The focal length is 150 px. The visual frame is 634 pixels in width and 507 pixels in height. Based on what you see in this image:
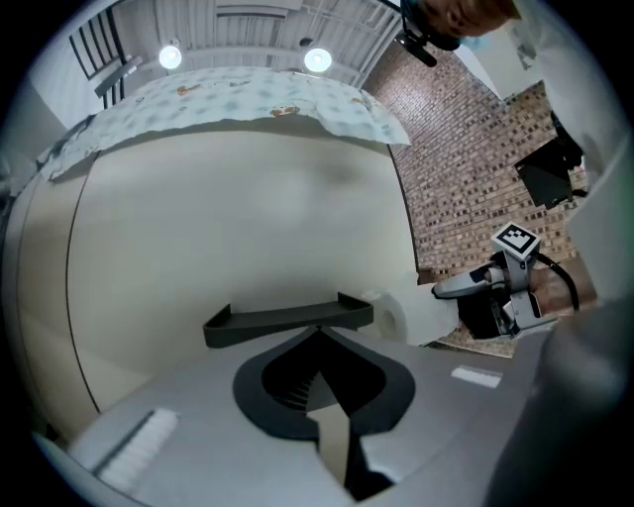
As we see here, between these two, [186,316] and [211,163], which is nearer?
[186,316]

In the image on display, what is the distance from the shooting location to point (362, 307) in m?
0.171

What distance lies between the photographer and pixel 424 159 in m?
1.597

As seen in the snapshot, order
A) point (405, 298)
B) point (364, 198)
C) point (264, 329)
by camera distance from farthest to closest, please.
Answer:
point (364, 198)
point (405, 298)
point (264, 329)

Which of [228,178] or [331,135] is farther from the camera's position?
[331,135]

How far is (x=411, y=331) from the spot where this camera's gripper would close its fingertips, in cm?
12.6

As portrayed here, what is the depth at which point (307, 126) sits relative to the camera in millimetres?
293

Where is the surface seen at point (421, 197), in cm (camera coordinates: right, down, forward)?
(142.2, -74.5, 172.3)

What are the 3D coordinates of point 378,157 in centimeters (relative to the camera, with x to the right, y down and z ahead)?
(16.6, -25.3, 34.4)

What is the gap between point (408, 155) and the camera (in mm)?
1831

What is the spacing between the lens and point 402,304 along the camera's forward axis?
0.169m

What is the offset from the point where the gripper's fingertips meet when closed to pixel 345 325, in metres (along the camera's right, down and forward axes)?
(0.021, 0.022, 0.034)

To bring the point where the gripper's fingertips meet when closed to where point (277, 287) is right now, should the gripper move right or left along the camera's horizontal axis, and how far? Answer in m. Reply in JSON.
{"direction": "left", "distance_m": 0.067}

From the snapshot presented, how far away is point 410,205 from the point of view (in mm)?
1900

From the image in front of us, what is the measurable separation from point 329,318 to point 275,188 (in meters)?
0.224

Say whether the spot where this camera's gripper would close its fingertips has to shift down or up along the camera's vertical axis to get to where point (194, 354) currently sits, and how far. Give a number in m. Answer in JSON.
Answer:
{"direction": "down", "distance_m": 0.105}

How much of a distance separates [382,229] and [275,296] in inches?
9.70

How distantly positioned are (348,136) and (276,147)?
0.605 ft

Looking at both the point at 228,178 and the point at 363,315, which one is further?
the point at 228,178

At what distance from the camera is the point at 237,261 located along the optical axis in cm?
20.9

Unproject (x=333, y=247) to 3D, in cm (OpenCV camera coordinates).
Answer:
(2.9, -0.9, 25.8)

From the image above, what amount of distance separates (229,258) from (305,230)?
129 mm

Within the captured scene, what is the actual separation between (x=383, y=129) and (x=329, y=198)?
325 millimetres

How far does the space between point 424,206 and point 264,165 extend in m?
2.144

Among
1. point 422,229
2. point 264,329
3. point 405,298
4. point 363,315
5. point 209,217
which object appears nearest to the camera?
point 264,329

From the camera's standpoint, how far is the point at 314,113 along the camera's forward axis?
260 millimetres

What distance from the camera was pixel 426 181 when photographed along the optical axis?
5.323ft
